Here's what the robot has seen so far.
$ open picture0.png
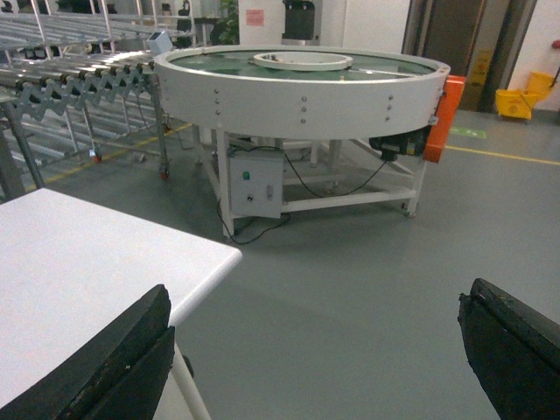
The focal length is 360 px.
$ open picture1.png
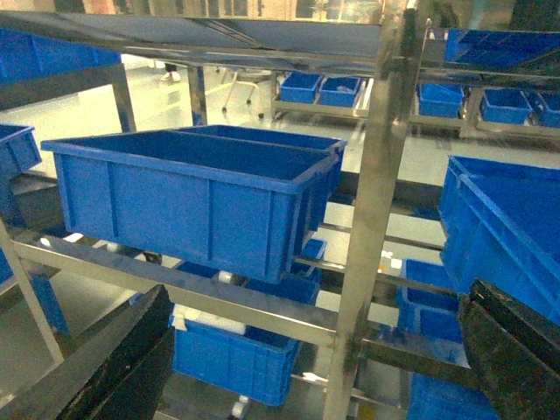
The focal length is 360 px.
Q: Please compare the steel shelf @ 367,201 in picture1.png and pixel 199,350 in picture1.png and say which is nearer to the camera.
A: steel shelf @ 367,201 in picture1.png
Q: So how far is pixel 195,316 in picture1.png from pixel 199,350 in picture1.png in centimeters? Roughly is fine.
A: 9
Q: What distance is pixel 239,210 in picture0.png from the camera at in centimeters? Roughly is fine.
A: 182
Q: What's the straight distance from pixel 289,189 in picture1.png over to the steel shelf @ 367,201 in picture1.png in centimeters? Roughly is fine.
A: 14
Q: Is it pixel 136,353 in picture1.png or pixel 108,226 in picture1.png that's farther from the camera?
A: pixel 108,226 in picture1.png
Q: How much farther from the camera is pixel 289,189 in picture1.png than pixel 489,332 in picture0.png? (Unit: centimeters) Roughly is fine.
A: 40
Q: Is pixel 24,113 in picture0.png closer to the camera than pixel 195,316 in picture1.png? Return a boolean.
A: False
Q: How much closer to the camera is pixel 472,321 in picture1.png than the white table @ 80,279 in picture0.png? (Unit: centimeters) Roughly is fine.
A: 39
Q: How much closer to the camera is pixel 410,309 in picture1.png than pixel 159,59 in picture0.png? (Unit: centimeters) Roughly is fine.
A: 91
